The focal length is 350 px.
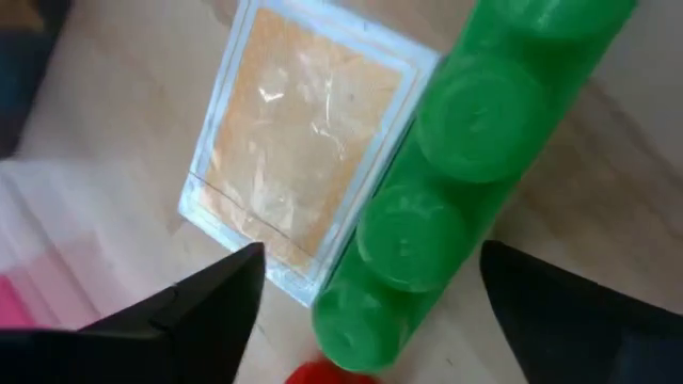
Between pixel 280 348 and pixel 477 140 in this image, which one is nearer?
pixel 477 140

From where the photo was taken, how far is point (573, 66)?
0.225ft

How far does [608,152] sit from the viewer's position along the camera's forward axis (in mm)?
94

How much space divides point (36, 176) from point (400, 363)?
9.02 inches

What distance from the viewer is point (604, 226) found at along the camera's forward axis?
0.320 feet

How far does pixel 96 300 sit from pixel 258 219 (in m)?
0.139

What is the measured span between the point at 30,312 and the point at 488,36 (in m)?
0.316

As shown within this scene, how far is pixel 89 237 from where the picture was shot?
7.70 inches

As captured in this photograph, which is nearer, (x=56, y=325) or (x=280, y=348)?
(x=280, y=348)

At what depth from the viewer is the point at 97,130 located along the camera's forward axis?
0.572 feet

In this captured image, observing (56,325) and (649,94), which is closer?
(649,94)

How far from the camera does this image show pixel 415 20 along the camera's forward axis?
106 millimetres

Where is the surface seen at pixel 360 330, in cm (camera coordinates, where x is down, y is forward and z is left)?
(3.5, 8.9, -0.4)

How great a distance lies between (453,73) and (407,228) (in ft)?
0.113

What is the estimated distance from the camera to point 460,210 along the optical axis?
0.256 feet

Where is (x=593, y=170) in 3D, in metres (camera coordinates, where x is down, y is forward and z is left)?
(-0.007, 0.096, -0.070)

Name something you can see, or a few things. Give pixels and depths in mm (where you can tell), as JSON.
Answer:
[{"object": "orange card", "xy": [299, 149]}, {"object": "long green brick", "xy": [448, 182], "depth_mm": 77}]

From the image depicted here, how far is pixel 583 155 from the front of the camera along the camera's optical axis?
0.096 meters
